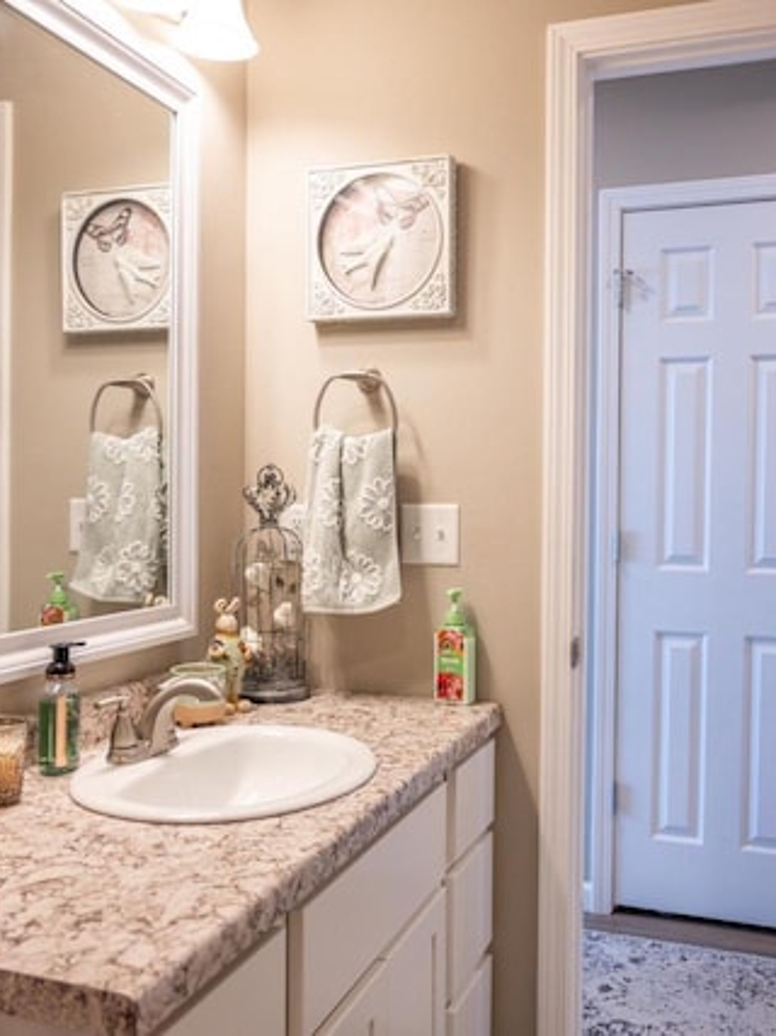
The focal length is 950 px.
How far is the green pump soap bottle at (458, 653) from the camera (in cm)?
186.3
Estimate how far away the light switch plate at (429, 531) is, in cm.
193.9
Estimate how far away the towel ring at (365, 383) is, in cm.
196.1
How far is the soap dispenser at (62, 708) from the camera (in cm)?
137.3
